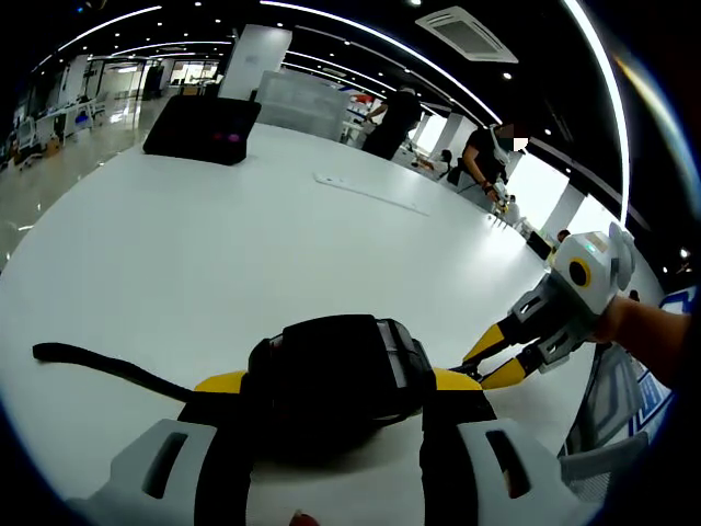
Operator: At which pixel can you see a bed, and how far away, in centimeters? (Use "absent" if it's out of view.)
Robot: absent
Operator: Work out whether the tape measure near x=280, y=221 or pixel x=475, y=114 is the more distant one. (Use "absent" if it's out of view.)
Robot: absent
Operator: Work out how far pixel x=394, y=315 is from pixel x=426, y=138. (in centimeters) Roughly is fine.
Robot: 665 centimetres.
